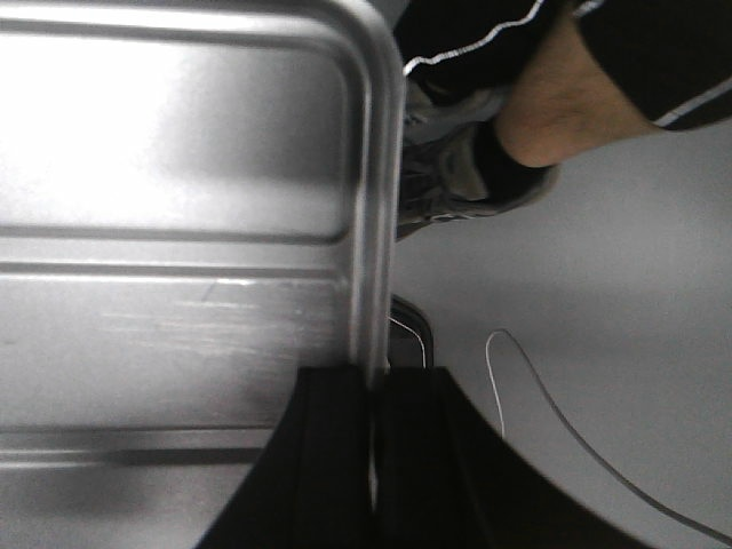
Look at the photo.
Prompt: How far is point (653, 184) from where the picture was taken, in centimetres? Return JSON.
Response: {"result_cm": 102}

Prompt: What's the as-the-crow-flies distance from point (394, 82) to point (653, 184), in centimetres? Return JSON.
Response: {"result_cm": 104}

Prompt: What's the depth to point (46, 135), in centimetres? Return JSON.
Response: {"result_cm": 12}

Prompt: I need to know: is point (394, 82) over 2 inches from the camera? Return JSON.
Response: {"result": true}

